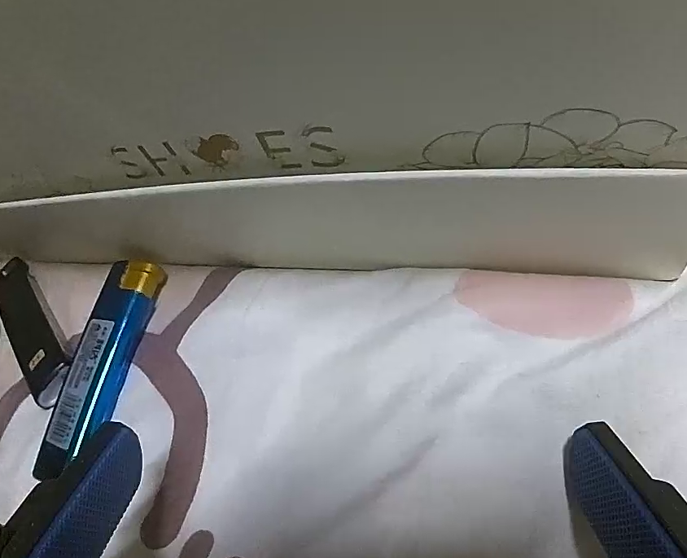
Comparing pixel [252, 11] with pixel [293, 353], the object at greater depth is pixel [293, 353].
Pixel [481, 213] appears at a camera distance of 112 mm.
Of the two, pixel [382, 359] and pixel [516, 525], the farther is pixel [382, 359].
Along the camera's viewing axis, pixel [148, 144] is 114 mm out.
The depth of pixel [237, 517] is 116 mm.
